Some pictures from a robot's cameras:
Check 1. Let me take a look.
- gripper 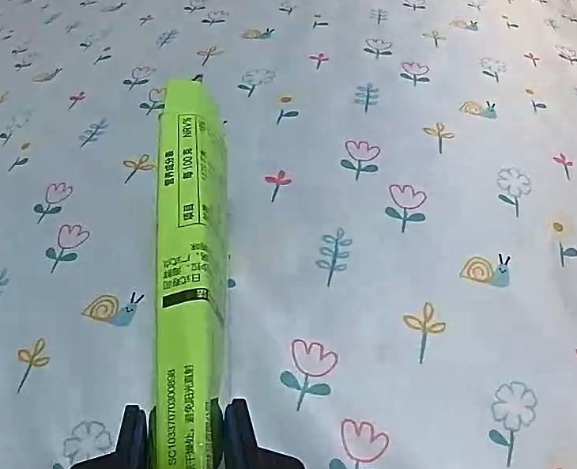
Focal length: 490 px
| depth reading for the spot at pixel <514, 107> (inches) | 9.0 |
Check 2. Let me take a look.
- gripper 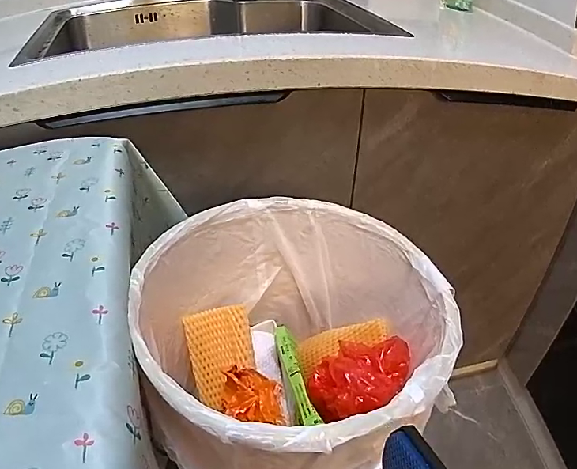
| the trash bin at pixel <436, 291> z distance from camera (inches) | 14.5 |
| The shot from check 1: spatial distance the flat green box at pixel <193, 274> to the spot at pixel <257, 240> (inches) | 2.9 |
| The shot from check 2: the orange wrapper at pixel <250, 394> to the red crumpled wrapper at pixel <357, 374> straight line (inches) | 3.7 |
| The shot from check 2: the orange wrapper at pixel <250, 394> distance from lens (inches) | 15.3 |
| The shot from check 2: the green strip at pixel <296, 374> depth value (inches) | 16.2 |
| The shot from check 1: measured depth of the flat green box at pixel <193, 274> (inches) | 4.2 |
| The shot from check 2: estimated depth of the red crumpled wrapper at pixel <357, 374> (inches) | 14.0 |
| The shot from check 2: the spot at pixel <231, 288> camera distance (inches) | 18.6 |
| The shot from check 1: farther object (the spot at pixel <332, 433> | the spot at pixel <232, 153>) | spot at pixel <232, 153> |
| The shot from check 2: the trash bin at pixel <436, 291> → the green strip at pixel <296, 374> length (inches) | 5.5 |
